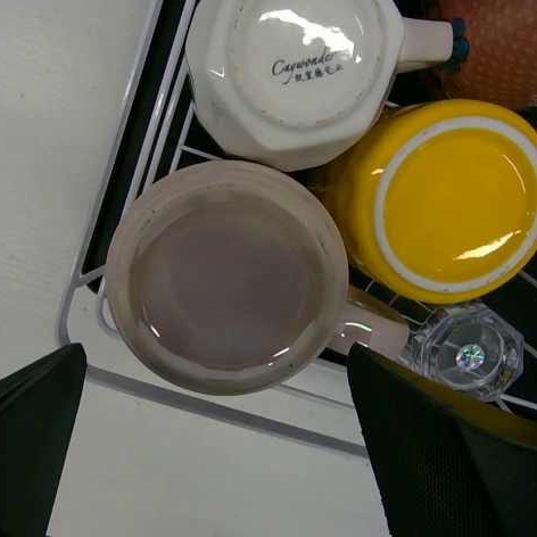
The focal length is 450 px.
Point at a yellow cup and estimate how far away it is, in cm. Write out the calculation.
Pixel: (452, 196)
Endpoints: (361, 269), (529, 126)
Apparent size = sqrt((529 - 361)^2 + (269 - 126)^2) = 221 px
True size ≈ 8.3 cm
Distance = focal length * true size / apparent size = 450 * 8.3 / 221 = 16.9 cm
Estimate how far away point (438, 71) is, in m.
0.22
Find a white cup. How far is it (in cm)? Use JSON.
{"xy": [292, 59], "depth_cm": 13.7}
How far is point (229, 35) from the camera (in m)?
0.14
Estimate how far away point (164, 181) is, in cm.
15.1
